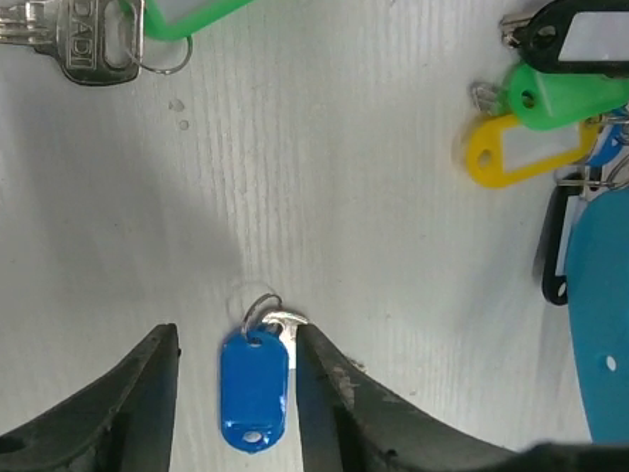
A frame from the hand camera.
Taking the silver key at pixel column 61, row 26 as reference, does the blue tag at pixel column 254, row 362 lie to the right or left of it in the picture?
A. right B. left
A
In the wrist camera image, which vertical direction is the blue tag from the silver key? Select down or up.
A. up B. down
B
Does the gripper overshoot the silver key with its fingertips when it advances 2 centimetres in its pointing direction?
A. No B. Yes
A
